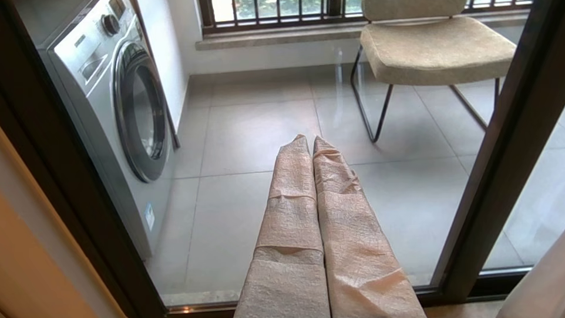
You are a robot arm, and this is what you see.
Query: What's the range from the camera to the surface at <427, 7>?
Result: 1447 millimetres
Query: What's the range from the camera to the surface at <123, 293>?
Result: 1013 millimetres
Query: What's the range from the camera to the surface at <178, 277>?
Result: 1258 millimetres
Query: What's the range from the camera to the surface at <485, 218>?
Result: 881 millimetres
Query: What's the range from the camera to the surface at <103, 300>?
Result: 983 millimetres
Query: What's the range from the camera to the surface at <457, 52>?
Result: 1278 millimetres
